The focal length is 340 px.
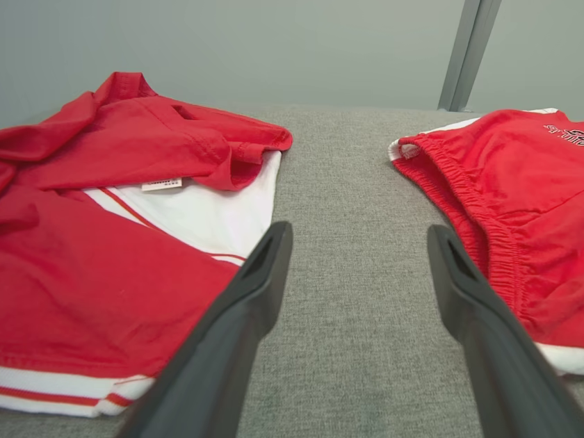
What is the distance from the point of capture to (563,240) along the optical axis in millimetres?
166

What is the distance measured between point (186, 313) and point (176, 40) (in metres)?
0.47

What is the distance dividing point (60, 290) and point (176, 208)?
7.3 centimetres

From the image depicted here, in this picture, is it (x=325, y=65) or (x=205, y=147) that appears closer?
(x=205, y=147)

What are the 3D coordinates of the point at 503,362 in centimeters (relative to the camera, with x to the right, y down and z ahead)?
(4.2, 2.9, 6.2)

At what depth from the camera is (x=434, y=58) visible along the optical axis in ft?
1.80

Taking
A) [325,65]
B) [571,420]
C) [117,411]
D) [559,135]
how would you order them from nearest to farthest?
1. [571,420]
2. [117,411]
3. [559,135]
4. [325,65]

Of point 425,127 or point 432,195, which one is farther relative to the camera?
point 425,127

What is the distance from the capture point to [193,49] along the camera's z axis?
0.51 metres

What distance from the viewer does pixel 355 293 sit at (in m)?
0.17

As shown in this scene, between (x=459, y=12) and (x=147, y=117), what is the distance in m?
0.51

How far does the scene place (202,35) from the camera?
19.78 inches

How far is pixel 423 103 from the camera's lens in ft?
1.99

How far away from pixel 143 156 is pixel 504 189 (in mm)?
239

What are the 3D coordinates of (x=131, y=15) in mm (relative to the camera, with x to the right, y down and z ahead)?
(-214, -272, 478)

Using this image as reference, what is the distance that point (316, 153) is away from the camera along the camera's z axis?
0.27 meters

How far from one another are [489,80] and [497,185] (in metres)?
0.49

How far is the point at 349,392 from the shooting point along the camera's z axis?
14.2cm

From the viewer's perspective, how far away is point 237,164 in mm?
239

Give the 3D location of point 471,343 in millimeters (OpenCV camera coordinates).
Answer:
(41, 29, 72)

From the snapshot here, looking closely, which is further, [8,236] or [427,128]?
[427,128]

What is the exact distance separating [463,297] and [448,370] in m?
0.09

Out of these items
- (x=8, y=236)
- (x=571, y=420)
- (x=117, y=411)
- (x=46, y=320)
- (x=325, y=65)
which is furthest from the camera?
(x=325, y=65)
